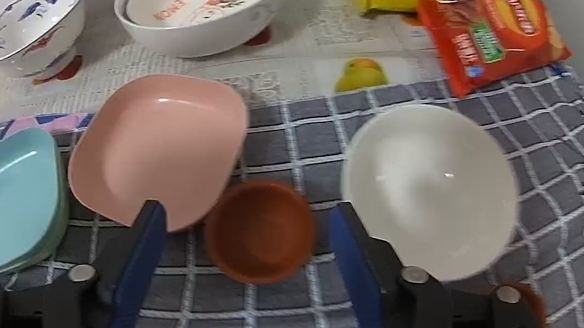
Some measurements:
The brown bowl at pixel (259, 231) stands 2.6 centimetres high.
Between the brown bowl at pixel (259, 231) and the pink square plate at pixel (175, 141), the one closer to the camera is the brown bowl.
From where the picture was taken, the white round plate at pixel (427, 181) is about 21.8 centimetres away.
